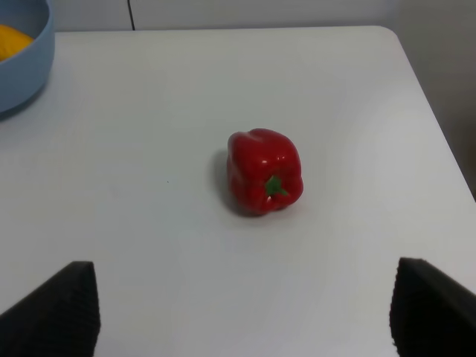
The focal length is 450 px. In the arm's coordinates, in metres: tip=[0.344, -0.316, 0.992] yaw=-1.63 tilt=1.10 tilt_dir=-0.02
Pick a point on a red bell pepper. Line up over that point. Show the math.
Red bell pepper: at (263, 165)
Spot straight below the gripper: below the image
Error right in the image ~ 0.007 m
Error up in the image ~ 0.236 m
Image right, in the arm's axes = (cos(yaw), sin(yaw)) = (cos(-1.63), sin(-1.63)) = (-0.059, -0.998)
Image up, in the arm's axes = (-sin(yaw), cos(yaw)) = (0.998, -0.059)
Move = error right * image right + error up * image up = 0.007 * (-0.059, -0.998) + 0.236 * (0.998, -0.059) = (0.235, -0.021) m
New position = tip + move = (0.344, -0.316) + (0.235, -0.021) = (0.579, -0.337) m
Distance to move = sqrt(0.235**2 + (-0.021)**2) = 0.236 m
Lined up to begin with (within 0.02 m)? 0.236 >= 0.02, so no
